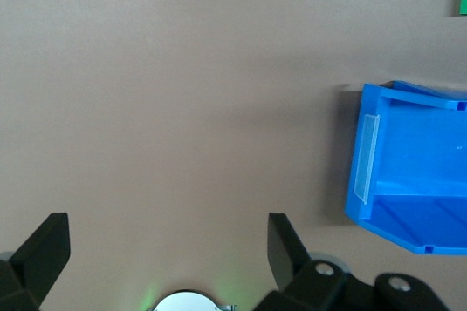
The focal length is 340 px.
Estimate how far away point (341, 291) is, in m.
0.096
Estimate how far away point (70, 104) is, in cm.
61.8
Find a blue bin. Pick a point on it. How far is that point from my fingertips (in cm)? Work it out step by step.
Where the fingertips would meet: at (169, 235), depth ≈ 16.4 cm
Blue bin: at (408, 183), depth ≈ 63.8 cm
Ahead = object depth - fingertip depth = 63.8 - 16.4 = 47.4 cm
Right of the fingertips ≈ 42.5 cm
Down from the fingertips ≈ 8.1 cm
Distance = √(ahead² + right² + down²) = √(47.4² + 42.5² + 8.1²) = 64.2 cm
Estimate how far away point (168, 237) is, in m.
0.679
